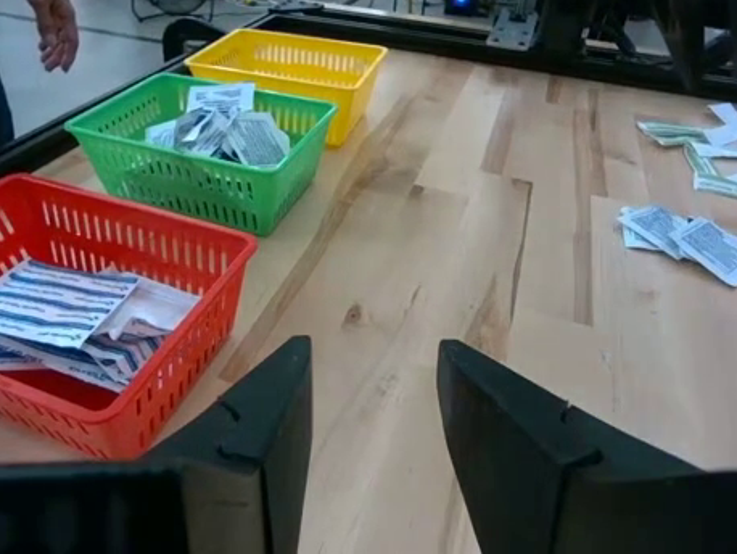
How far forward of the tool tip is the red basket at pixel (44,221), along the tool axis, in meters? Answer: 0.184
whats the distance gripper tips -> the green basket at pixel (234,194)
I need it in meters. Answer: 0.231
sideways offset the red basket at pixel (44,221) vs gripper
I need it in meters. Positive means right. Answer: -0.172
